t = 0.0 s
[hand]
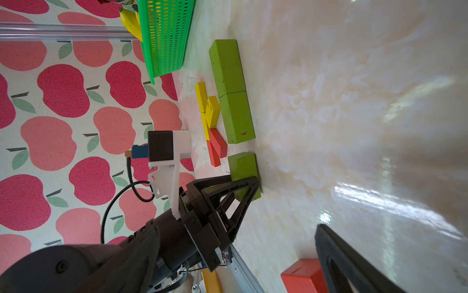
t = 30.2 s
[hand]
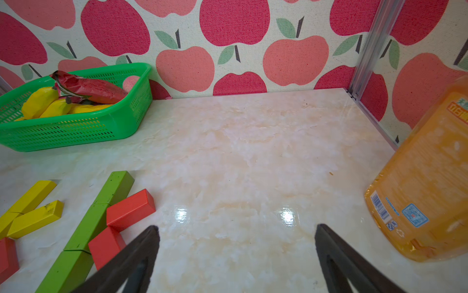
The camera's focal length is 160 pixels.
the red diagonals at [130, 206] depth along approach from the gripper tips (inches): 5
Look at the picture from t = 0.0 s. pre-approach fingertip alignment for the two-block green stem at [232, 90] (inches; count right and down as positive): (0, -2)
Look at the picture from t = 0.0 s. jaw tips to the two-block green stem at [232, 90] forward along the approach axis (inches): 6
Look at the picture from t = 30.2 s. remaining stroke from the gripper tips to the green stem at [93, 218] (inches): 4
